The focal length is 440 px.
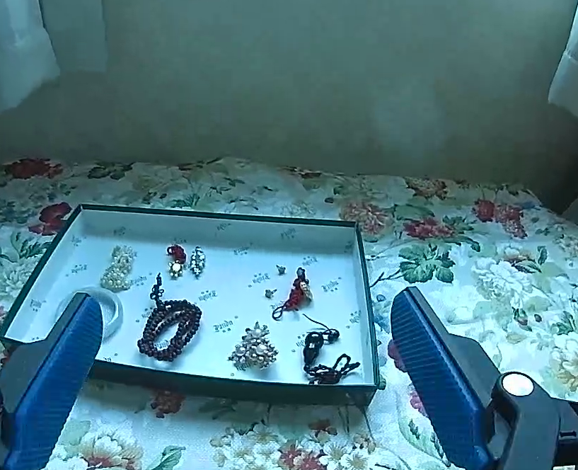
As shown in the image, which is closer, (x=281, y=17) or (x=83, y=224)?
(x=83, y=224)

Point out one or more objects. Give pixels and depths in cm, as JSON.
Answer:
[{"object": "red tassel charm", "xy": [297, 291], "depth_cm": 42.9}, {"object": "pearl brooch", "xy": [255, 353], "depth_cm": 36.2}]

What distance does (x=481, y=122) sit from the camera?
682 millimetres

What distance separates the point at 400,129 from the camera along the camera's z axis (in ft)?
2.26

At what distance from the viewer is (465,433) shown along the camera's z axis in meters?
0.08

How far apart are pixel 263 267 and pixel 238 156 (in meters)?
0.30

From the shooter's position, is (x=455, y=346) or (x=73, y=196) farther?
(x=73, y=196)

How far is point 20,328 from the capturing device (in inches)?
13.86

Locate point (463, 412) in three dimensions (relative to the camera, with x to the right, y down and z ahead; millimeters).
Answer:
(38, 39, 83)

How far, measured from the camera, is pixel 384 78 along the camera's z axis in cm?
63.7

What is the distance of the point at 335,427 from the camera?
32.7 centimetres

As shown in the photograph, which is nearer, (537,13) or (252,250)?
(252,250)

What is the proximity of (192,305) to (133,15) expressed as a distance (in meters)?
0.45

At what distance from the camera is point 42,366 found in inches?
3.28

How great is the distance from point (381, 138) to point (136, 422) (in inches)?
22.29

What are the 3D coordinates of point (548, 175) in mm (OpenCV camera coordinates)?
(518, -101, 746)

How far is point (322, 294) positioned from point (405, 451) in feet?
0.60

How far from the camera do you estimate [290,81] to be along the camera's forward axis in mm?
638
